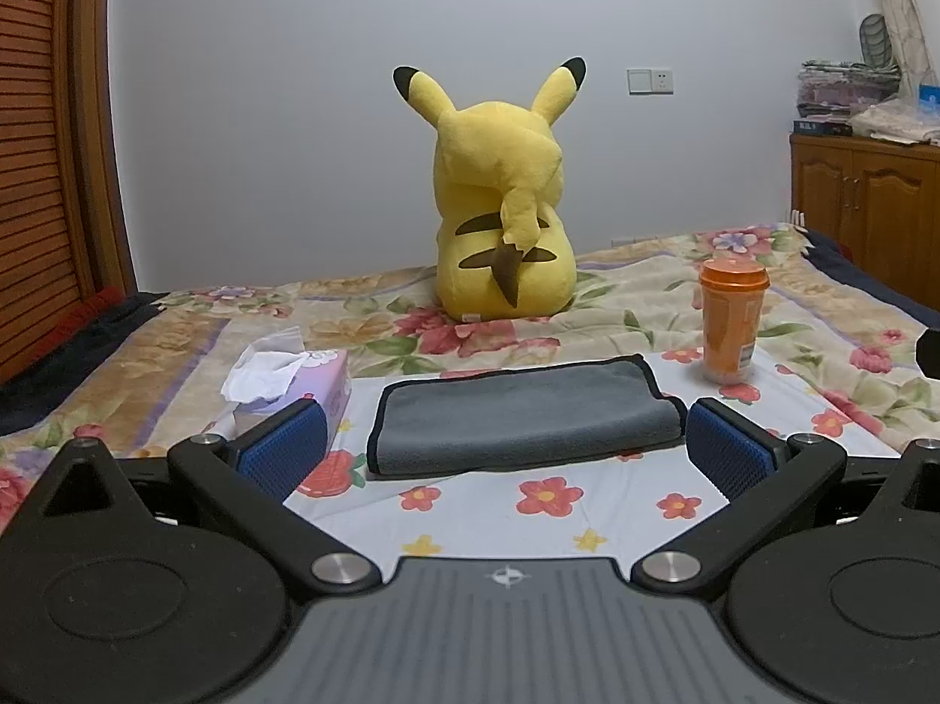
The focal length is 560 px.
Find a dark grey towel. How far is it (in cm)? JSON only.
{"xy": [581, 410], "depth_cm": 53.2}
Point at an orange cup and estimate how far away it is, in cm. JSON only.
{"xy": [731, 285], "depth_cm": 55.4}
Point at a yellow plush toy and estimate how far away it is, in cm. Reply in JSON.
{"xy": [506, 261], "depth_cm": 82.8}
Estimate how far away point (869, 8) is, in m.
1.687
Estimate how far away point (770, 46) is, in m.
1.806
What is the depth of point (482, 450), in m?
0.468
